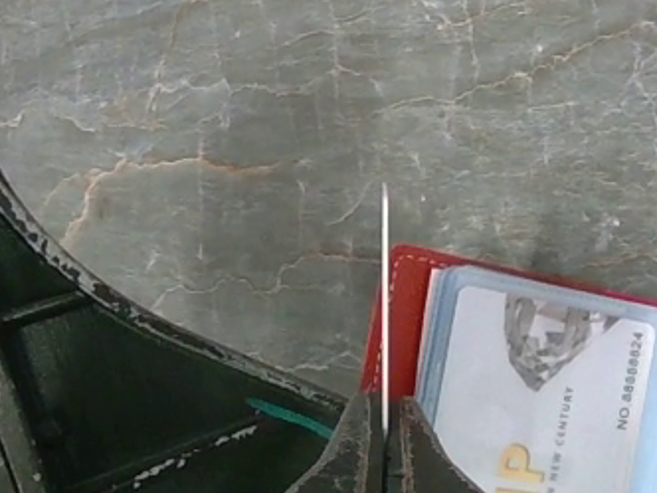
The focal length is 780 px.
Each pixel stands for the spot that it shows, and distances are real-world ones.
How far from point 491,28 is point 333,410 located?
0.13 m

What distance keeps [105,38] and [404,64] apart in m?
0.13

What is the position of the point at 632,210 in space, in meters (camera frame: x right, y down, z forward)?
(0.084, -0.010, 0.209)

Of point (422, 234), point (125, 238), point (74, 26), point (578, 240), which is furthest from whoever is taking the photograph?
point (74, 26)

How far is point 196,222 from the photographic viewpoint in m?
0.28

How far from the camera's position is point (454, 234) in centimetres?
23.1

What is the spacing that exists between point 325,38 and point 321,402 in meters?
0.14

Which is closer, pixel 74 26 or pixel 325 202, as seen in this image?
pixel 325 202

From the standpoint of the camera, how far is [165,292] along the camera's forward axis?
0.28 meters

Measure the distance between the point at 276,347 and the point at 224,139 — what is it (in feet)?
0.25

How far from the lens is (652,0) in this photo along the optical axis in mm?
217

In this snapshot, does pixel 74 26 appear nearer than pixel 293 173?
No

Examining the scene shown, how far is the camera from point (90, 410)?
15.8cm

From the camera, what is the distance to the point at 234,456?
167mm

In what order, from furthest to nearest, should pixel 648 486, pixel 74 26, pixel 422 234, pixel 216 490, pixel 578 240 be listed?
pixel 74 26, pixel 422 234, pixel 578 240, pixel 648 486, pixel 216 490

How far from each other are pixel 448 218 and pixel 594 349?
6.3cm

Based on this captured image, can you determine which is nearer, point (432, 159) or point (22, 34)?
point (432, 159)

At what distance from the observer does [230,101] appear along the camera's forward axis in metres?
0.28

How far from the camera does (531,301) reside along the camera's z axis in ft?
0.64

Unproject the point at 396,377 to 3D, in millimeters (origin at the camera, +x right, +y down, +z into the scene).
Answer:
(18, 34, 200)

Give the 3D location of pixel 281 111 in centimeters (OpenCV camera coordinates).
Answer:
(-1.5, -4.5, 26.8)

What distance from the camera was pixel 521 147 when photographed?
0.745 feet

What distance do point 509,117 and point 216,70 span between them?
0.359 feet
